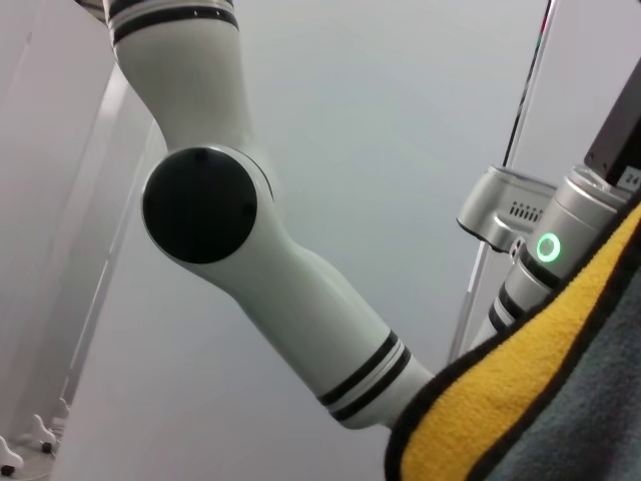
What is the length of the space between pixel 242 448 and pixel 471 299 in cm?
28.4

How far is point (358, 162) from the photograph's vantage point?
0.663m

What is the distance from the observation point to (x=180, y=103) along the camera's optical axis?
1.095 feet

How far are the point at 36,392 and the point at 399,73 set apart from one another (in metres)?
2.010

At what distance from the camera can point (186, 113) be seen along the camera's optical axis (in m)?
0.336

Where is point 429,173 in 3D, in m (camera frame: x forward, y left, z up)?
(0.652, -0.109, 0.074)

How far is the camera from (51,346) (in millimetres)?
2233

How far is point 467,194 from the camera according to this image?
0.645 metres

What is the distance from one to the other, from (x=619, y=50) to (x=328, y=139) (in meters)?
0.320

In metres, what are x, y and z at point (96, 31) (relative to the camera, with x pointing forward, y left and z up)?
(2.122, 0.799, 0.730)

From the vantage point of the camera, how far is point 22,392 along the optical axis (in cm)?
210.0

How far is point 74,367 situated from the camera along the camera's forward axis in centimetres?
240.0

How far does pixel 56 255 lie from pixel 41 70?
635 millimetres

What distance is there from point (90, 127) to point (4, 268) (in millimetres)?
593

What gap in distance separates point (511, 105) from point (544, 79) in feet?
0.144

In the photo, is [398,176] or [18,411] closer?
[398,176]

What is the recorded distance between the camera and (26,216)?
196.9cm

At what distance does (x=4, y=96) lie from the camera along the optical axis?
177.9cm

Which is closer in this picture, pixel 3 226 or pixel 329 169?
pixel 329 169

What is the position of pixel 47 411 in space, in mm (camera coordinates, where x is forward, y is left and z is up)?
(2253, 1029, -622)
